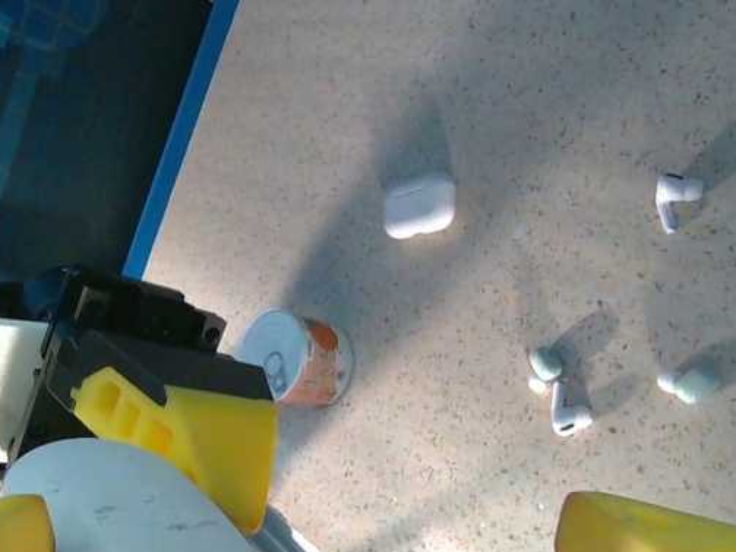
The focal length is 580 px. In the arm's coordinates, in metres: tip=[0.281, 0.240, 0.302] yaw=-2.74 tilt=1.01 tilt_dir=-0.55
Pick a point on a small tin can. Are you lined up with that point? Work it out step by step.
Small tin can: at (294, 359)
Where the gripper would land, going straight down: (688, 494)
Error right in the picture: about -0.222 m
Error up in the picture: about 0.099 m
Picture right, in the arm's axes = (cos(yaw), sin(yaw)) = (cos(-2.74), sin(-2.74)) = (-0.920, -0.391)
Picture up, in the arm's axes = (-sin(yaw), cos(yaw)) = (0.391, -0.920)
Move = error right * picture right + error up * picture up = -0.222 * (-0.920, -0.391) + 0.099 * (0.391, -0.920) = (0.243, -0.004) m
New position = tip + move = (0.281, 0.240) + (0.243, -0.004) = (0.524, 0.236) m
Length of the move = sqrt(0.243^2 + (-0.004)^2) = 0.243 m
Lined up (within 0.02 m)? 0.243 >= 0.02, so no
